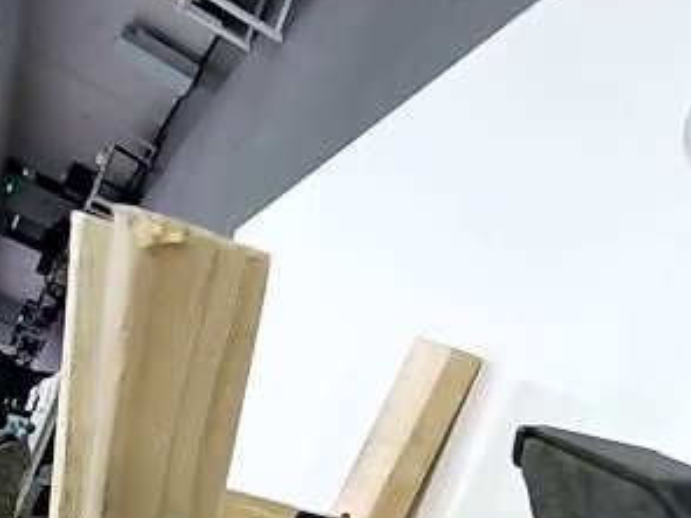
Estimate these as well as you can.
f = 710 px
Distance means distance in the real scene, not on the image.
how far apart the spot at 533,400 and the spot at 124,402 The distance is about 23.6 centimeters.
distance camera the spot at 479,155 44.9 centimeters.
From the camera's viewpoint, is the spot at 423,393 closer in than the spot at 659,344? Yes or no? no
What depth does the camera see the spot at 124,402 at? Its depth is about 9.4 centimeters.
Estimate the camera's range to the spot at 430,414. Roughly 32.0 centimeters.
Of the spot at 454,164 and the spot at 533,400, which one is farther from the camera? It would be the spot at 454,164.
